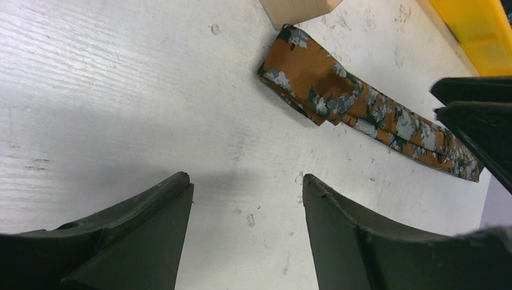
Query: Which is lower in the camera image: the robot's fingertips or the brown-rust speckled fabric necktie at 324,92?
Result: The robot's fingertips.
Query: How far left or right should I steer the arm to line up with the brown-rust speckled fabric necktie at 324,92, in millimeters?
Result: 55 mm right.
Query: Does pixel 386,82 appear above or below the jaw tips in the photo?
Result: Above.
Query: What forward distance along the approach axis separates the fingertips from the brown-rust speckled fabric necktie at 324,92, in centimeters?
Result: 6.9 cm.
